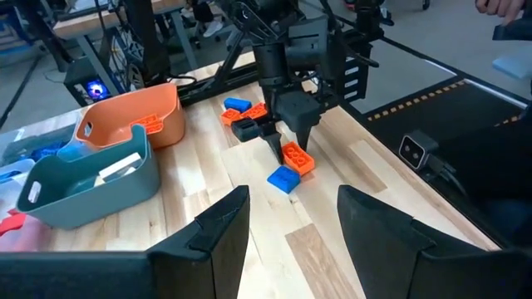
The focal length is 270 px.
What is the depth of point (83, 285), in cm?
3.7
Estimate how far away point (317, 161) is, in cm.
48.5
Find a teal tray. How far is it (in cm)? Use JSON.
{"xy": [71, 203], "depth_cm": 41.2}
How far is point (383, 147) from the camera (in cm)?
48.3
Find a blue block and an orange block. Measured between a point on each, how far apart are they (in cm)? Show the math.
Blue block: at (285, 178), depth ~ 44.5 cm
Orange block: at (298, 159), depth ~ 46.8 cm
Gap in the image plane ~ 4.0 cm
Depth gap = 46.8 - 44.5 = 2.3 cm
Distance = sqrt(gap in the image plane**2 + depth gap**2) = sqrt(4.0**2 + 2.3**2) = 4.6 cm
